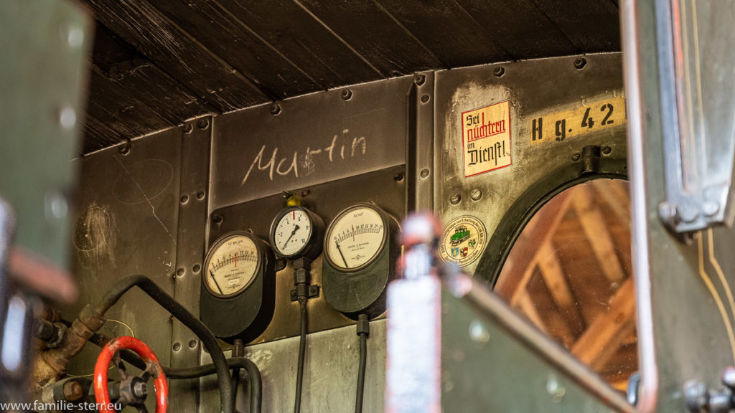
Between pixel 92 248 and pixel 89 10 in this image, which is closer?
pixel 89 10

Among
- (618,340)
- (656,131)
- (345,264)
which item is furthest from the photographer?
(345,264)

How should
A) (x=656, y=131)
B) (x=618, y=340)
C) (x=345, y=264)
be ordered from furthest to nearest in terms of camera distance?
(x=345, y=264) → (x=618, y=340) → (x=656, y=131)

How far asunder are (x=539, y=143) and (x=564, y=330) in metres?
0.50

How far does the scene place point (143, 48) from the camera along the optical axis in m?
2.74

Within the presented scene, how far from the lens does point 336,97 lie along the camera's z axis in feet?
9.57

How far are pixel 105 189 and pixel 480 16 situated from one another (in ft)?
4.60

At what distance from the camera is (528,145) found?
102 inches

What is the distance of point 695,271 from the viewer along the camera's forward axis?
1.15 metres

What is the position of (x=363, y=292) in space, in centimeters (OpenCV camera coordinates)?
(-1, 23, 265)

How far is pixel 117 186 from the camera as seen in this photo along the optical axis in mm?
3182

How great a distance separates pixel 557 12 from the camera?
2.43 metres

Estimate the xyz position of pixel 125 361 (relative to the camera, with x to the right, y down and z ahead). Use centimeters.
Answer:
(-71, 46, 289)

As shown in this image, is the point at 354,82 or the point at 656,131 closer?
the point at 656,131

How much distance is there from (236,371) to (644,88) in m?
1.87

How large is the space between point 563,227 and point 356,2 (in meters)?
0.77

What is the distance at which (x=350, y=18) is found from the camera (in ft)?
8.43

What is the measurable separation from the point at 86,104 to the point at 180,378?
2.99 feet

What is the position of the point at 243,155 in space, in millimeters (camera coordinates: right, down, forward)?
(-380, -155, 3025)

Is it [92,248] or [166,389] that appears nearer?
[166,389]

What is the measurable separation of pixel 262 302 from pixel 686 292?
1804 mm

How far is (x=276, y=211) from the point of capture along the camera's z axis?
9.58 feet

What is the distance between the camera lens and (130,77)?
9.43ft
